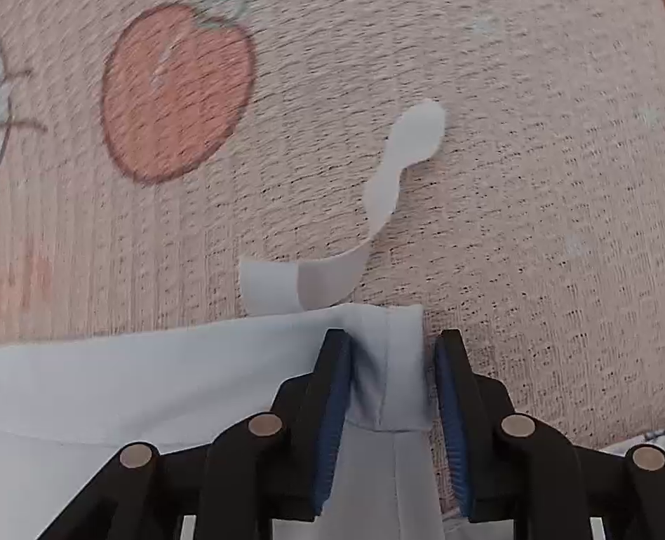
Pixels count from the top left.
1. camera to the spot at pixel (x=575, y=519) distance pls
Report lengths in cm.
5.0 cm
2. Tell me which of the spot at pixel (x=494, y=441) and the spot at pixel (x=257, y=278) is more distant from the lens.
the spot at pixel (x=257, y=278)
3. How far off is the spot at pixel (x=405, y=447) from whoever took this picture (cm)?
12.2 cm
